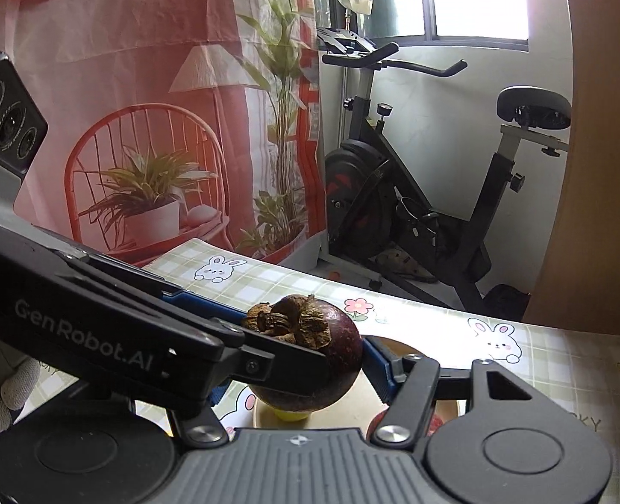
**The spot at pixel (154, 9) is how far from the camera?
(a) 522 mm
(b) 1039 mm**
(a)

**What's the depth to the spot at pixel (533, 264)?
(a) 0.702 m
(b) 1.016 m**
(b)

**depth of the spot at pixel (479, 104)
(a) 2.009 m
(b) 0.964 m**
(b)

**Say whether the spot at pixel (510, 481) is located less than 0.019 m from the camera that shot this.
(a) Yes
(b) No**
(b)

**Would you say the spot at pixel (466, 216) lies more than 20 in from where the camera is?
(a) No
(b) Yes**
(b)

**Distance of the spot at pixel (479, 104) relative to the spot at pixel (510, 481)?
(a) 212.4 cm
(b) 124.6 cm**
(b)

